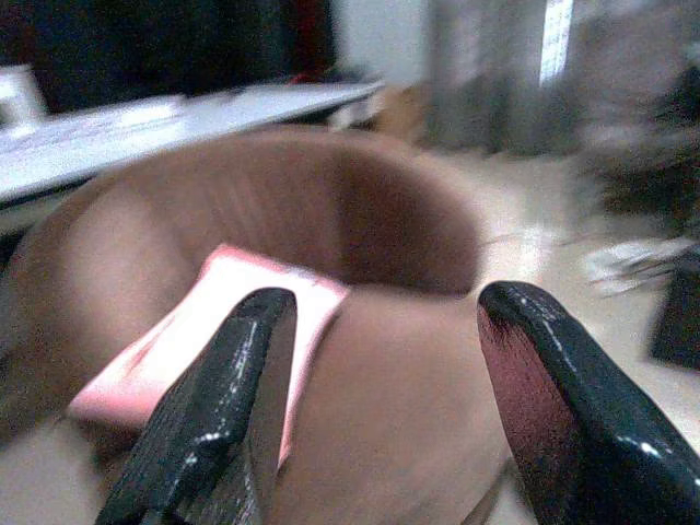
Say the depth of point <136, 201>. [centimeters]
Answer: 85.7 centimeters.
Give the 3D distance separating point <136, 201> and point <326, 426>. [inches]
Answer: 21.9 inches.
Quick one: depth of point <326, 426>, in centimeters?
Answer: 66.0 centimeters.
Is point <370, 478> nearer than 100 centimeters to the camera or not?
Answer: Yes.
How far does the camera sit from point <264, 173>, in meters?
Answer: 0.970 meters.
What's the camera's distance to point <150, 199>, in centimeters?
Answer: 87.1 centimeters.
